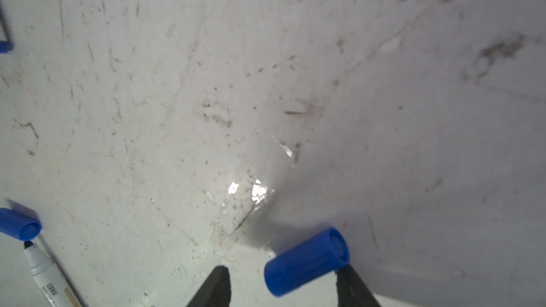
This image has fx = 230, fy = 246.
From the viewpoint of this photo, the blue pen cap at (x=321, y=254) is 0.085 m away.
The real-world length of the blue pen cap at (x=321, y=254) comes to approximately 0.037 m.
